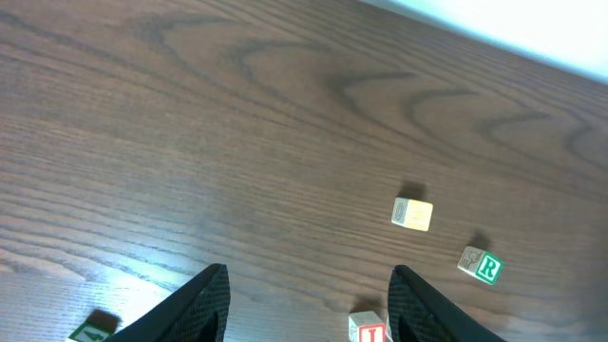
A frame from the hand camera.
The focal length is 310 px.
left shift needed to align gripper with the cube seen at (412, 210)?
no
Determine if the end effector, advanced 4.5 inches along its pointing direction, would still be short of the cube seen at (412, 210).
yes
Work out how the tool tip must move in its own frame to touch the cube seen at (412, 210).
right: 4.5 inches, down: 4.4 inches and forward: 8.3 inches
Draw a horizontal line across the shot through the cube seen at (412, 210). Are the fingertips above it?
no
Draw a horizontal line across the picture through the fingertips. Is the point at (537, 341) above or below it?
below
